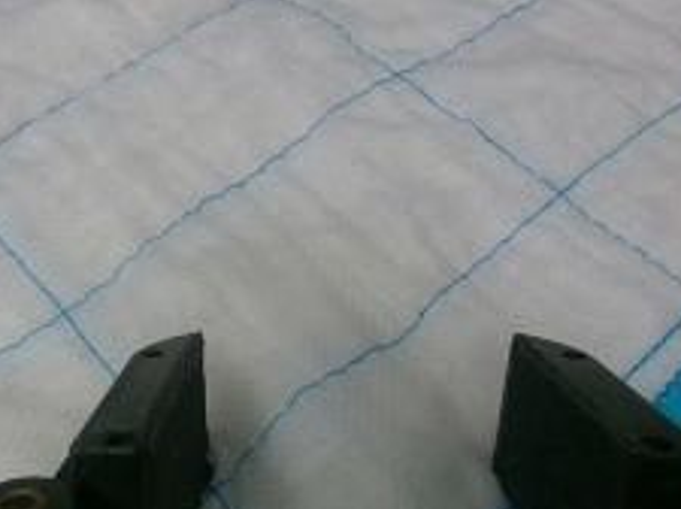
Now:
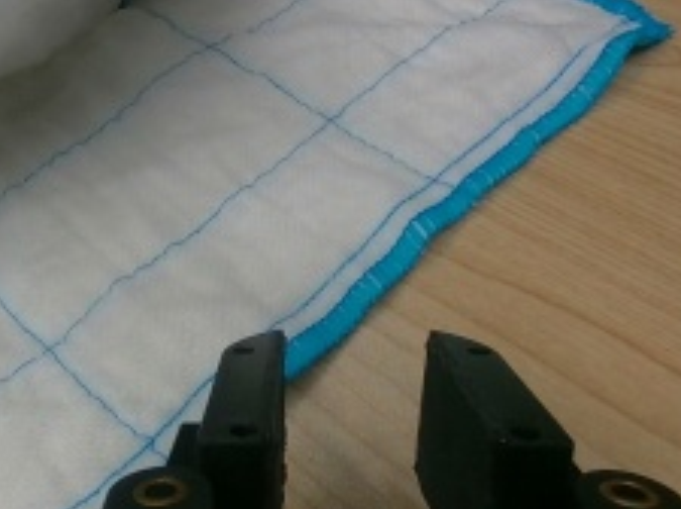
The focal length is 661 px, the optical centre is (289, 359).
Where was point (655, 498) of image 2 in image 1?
on the gripper
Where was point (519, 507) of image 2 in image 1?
on the gripper
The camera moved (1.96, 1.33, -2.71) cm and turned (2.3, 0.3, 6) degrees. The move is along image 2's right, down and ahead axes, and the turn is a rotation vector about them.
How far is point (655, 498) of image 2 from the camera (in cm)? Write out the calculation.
Same point in image 1: it moves with the camera, so can't triangulate
Depth: about 6.8 cm
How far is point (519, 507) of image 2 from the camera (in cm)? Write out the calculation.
Same point in image 1: it moves with the camera, so can't triangulate
Depth: about 7.3 cm
